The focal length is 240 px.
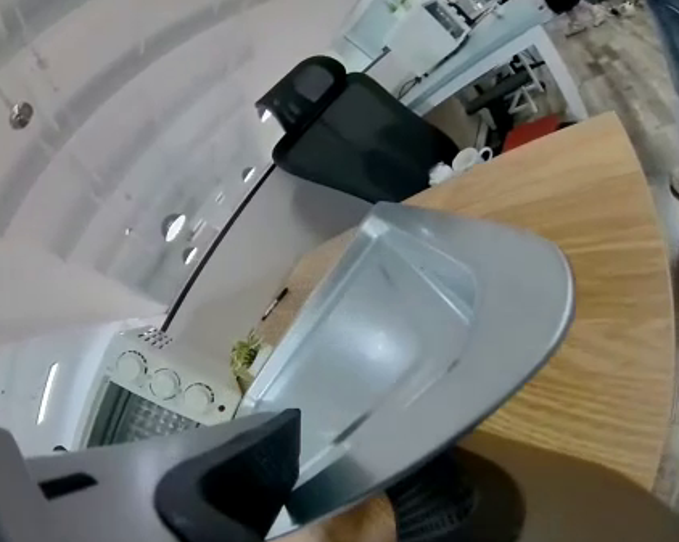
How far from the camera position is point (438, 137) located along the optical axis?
0.770 metres

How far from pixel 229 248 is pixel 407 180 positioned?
22.82 inches

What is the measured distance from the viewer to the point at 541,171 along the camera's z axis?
0.530 ft

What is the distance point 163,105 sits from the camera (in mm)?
2994

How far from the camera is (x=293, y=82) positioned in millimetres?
658

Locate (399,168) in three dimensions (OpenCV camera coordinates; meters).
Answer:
(0.184, -0.320, 0.714)

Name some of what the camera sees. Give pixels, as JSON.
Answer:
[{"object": "tray", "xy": [433, 320]}]

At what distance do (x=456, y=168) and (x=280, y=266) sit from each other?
66.8 centimetres

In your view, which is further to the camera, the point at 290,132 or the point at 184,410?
the point at 290,132

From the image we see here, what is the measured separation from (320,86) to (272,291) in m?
0.685

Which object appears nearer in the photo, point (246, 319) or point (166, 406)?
point (166, 406)

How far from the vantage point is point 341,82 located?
0.725 meters

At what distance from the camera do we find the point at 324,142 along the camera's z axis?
2.243ft

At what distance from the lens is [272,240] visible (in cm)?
76.6

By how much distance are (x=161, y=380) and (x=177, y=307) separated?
13.59 inches

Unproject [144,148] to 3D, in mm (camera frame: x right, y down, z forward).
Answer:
(-3222, -2098, 3207)

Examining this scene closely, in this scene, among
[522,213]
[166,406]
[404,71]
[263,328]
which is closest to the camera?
[522,213]

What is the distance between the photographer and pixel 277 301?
2.153 feet
